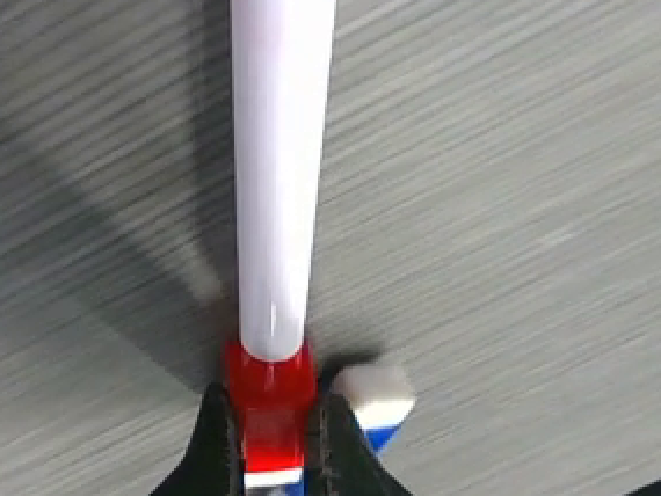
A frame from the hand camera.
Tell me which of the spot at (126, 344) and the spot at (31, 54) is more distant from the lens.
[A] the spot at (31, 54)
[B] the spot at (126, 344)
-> [B]
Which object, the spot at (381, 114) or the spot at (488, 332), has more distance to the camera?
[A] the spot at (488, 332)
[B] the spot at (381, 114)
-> [A]
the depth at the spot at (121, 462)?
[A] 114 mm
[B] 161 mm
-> [B]
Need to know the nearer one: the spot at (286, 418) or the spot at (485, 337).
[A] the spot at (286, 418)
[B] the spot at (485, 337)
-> [A]
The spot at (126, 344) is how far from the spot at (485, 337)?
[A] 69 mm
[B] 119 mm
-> [A]
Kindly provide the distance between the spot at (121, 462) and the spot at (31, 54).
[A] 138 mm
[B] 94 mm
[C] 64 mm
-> [B]
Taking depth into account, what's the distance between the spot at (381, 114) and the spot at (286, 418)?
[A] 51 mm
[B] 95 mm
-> [A]
